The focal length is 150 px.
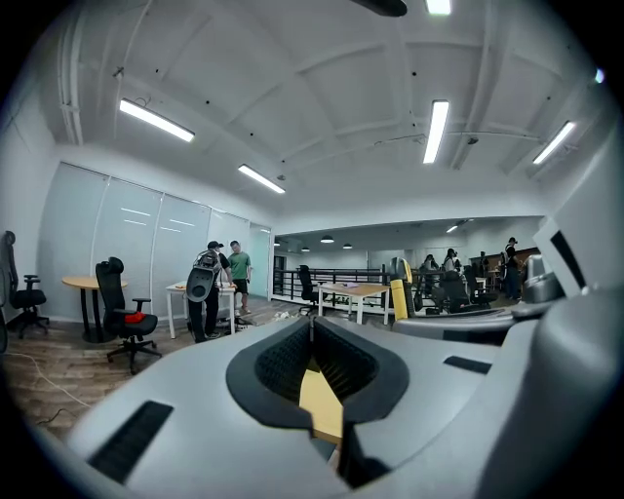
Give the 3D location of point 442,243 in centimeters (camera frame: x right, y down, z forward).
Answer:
(536.0, -17.5, 486.8)

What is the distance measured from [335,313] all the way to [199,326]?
2.83m

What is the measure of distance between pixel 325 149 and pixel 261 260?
377.9 centimetres

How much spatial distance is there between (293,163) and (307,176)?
0.62 m

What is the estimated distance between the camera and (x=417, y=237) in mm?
5152

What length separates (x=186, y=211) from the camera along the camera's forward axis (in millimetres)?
2525

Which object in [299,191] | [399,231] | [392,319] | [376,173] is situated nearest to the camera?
[392,319]

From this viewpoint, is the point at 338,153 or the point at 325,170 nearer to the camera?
the point at 338,153

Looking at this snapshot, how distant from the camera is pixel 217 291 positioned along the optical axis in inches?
73.77

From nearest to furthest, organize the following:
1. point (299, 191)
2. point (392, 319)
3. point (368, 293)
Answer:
point (368, 293)
point (392, 319)
point (299, 191)

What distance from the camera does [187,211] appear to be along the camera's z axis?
8.351 feet

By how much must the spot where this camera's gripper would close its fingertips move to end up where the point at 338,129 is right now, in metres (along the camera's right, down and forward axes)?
(0.558, -2.483, 2.406)

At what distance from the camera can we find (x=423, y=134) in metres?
1.54

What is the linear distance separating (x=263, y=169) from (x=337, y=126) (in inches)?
83.68

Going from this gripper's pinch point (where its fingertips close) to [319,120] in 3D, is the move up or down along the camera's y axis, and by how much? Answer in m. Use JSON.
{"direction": "up", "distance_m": 2.527}

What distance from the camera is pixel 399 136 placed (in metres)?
2.43

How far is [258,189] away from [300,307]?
3.72 meters

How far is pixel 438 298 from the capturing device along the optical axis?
2367 mm

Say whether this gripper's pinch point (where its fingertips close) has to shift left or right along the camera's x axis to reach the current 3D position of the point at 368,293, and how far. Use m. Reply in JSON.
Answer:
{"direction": "right", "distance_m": 0.853}

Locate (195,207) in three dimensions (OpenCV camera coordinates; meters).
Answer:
(-2.544, -0.890, 2.698)

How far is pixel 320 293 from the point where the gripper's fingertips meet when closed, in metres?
2.77

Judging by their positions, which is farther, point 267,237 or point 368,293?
point 267,237

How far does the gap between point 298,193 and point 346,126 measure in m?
2.58

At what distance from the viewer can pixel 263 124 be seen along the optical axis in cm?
235.1

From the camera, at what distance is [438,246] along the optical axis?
4894 mm

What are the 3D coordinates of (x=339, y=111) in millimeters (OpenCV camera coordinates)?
(525, -2500, 2109)
